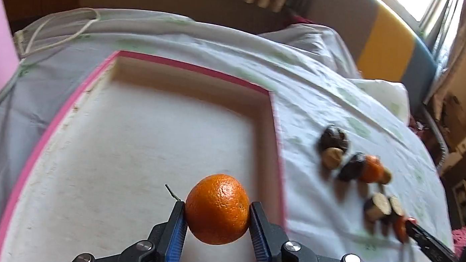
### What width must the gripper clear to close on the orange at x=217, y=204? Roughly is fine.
0.03m.

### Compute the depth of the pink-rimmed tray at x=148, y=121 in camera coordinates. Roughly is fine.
0.19m.

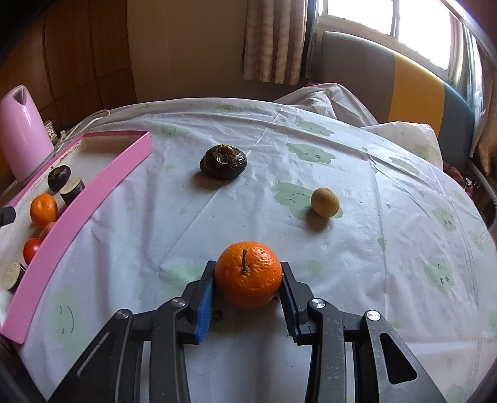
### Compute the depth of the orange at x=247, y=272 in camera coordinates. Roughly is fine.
0.09m.

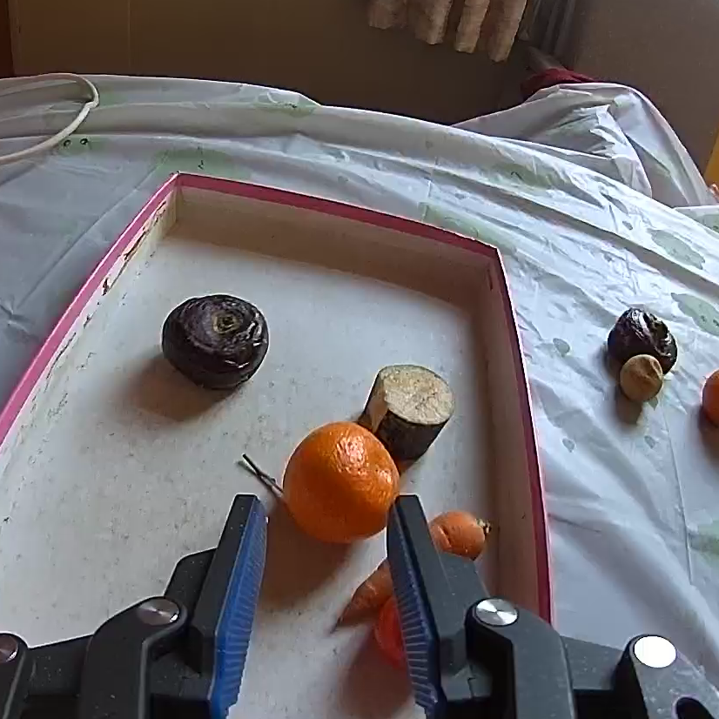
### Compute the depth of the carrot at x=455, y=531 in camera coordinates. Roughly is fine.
0.17m.

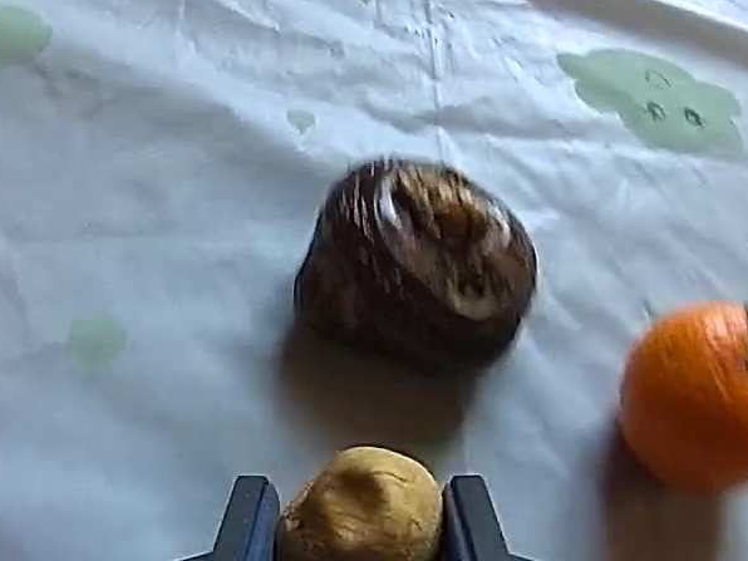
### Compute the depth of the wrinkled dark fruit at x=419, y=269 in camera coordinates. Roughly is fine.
0.14m.

